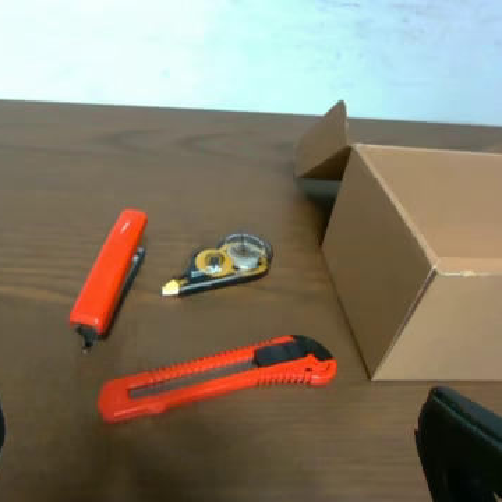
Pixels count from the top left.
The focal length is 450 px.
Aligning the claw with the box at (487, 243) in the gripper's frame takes 244 millimeters right and 94 millimeters down.
